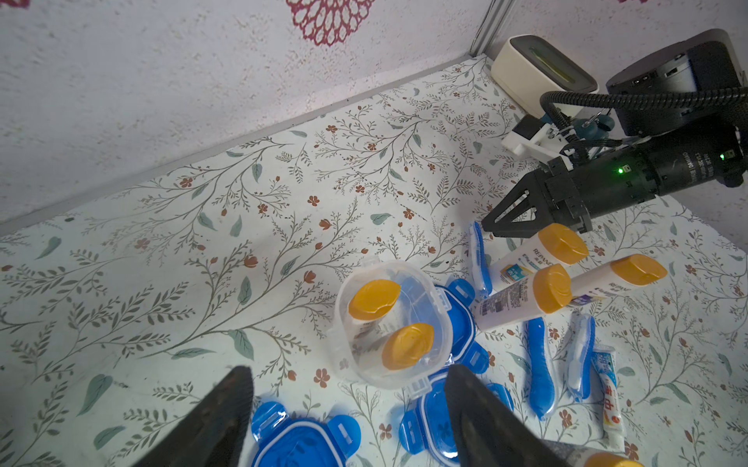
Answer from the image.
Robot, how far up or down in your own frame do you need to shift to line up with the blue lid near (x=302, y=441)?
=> Down: 18.7cm.
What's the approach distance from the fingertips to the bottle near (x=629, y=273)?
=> Roughly 15.5cm.
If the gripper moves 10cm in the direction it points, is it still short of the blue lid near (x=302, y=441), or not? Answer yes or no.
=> No.
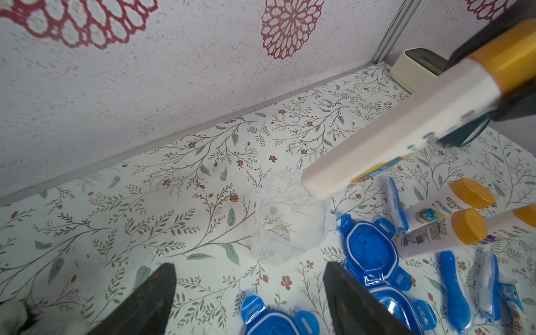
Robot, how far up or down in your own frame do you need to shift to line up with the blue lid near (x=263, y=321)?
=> Down: 19.4cm.
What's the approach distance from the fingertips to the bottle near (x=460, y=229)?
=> Roughly 10.9cm.
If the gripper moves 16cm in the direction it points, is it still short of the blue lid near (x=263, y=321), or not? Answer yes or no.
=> No.
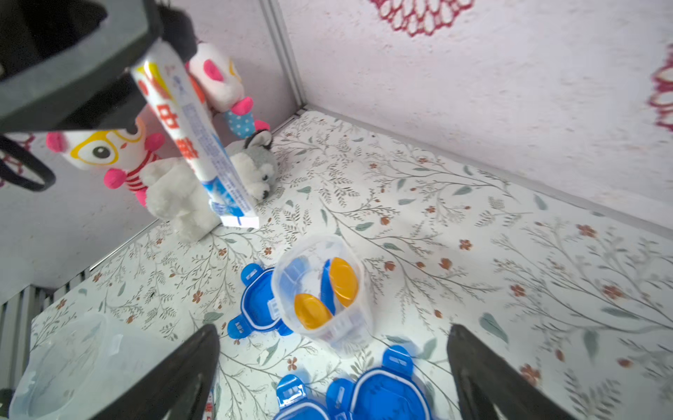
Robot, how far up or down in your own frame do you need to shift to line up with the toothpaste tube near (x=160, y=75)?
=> Up: 9.0cm.
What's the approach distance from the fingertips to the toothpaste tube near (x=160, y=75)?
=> Roughly 4.8cm.
